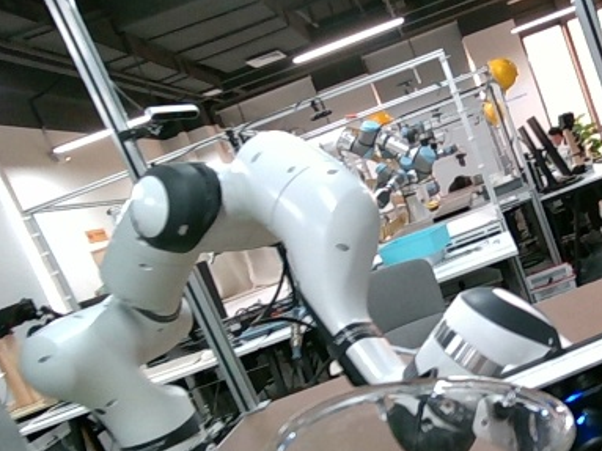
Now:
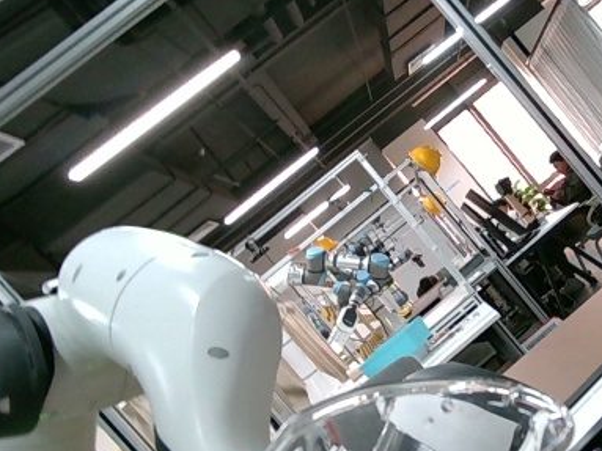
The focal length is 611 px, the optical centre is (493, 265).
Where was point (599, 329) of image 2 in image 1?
[595, 314]
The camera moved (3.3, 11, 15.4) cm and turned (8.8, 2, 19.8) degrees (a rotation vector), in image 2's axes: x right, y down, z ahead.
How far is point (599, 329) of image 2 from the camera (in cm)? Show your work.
Match in image 1: (595, 314)
Lens distortion: small
With the camera's turn undone = (595, 314) rotated by (-8.8, -2, -19.8) degrees = (602, 373)
Parallax in y = 373 - 329 = 44 px
Pixels from centre = 373 - 265 = 108 px
Depth = (focal length · move down - pixels from centre · move ahead) / parallax = (611 · 11 - 108 · 15.4) / 44 = (6721 - 1663.2) / 44 = 5057.8 / 44 = 115.0 cm
